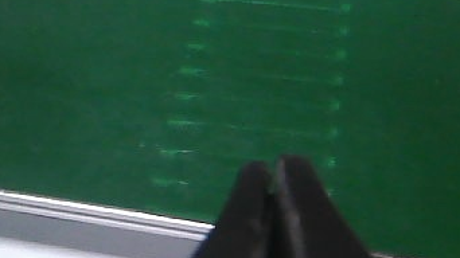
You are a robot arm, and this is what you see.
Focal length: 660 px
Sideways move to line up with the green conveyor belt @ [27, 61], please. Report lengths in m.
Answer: left 0.125
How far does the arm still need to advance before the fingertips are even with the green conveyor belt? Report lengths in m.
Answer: 0.212
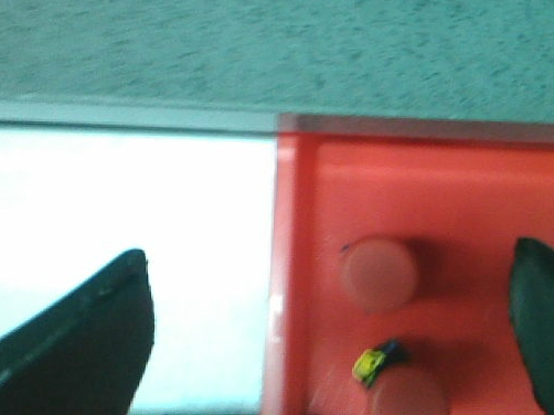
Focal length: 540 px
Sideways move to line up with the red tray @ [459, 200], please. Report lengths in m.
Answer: right 0.081
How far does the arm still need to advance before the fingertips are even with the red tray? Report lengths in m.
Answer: 0.207
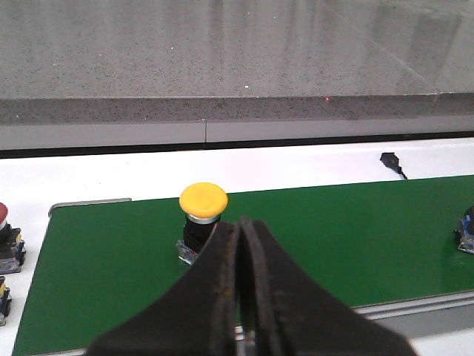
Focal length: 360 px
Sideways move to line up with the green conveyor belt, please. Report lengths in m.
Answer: right 0.141
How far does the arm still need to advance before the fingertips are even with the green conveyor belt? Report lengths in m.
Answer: 0.219
